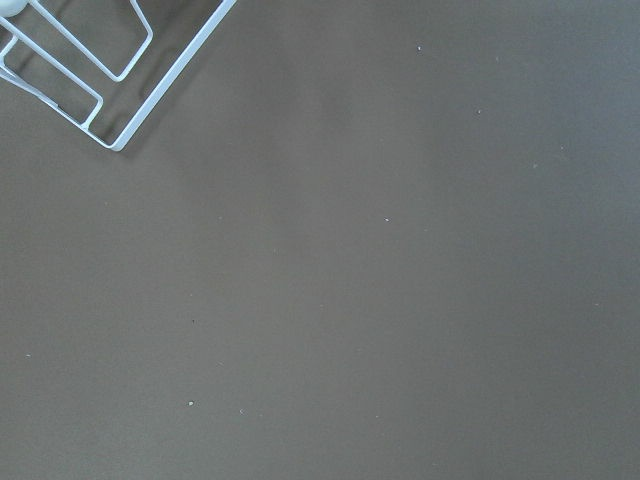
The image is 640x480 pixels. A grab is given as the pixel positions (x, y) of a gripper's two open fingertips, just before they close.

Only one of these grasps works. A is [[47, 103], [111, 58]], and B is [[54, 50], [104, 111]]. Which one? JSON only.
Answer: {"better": "B", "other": "blocked"}

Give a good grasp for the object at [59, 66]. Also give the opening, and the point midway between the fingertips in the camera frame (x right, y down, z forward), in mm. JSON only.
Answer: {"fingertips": [[56, 44], [103, 117]], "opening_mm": 59, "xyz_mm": [-165, -111, 319]}

